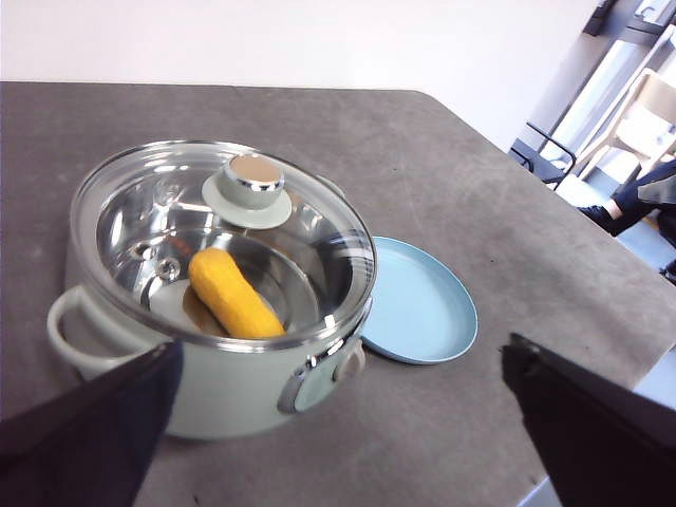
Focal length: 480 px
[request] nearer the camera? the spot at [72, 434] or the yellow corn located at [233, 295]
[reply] spot at [72, 434]
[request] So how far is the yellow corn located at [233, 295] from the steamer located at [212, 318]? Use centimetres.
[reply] 3.6
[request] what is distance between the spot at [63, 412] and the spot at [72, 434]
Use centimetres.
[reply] 0.6
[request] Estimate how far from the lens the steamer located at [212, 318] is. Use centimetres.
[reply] 42.8
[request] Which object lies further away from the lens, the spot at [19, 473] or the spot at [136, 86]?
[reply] spot at [136, 86]
